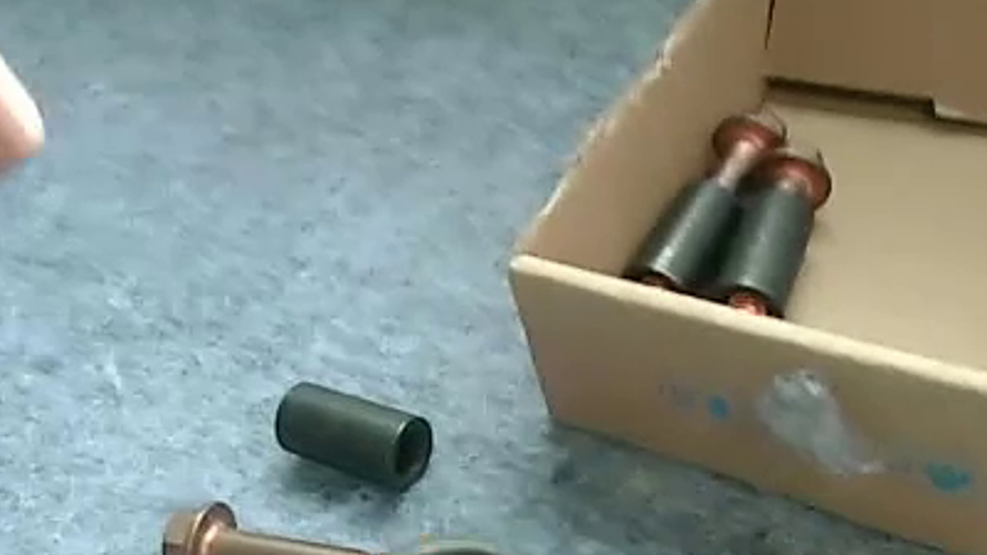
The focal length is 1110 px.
The width across the loose sleeve works out to 1.7 centimeters.
The maximum extent of the loose sleeve is roughly 3.8 centimeters.
The loose bolt is at a depth of 24.4 centimeters.
As the crow flies, the loose sleeve at (354,437) to the loose bolt at (265,553) is 3.3 centimeters.
